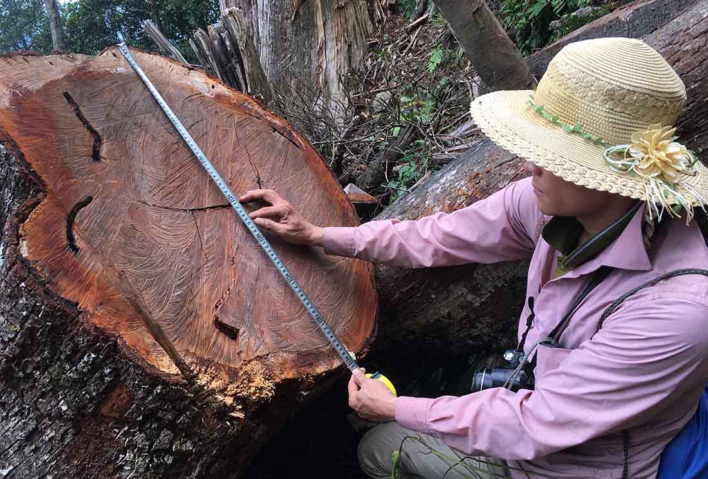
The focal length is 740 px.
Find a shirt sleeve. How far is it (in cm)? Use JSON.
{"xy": [450, 233], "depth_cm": 159.3}
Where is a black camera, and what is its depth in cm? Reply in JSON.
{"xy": [504, 374], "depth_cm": 143.5}
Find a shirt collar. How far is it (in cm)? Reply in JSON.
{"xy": [601, 245], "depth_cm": 127.7}
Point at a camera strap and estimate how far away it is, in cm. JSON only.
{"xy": [567, 316], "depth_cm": 131.2}
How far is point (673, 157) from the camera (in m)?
1.187
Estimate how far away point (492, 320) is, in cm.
189.2
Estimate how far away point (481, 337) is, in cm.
194.7
